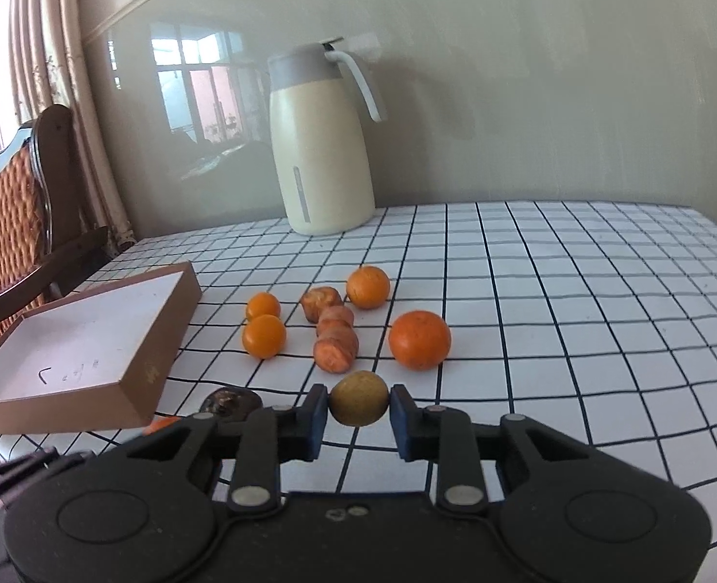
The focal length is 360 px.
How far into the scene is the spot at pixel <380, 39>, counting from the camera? roughly 46.2 cm
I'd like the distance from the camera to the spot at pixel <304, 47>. roughly 38.7 cm
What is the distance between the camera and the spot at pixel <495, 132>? roughly 49.5 cm
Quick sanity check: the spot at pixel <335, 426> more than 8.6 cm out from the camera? yes
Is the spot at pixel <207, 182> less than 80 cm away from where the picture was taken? yes
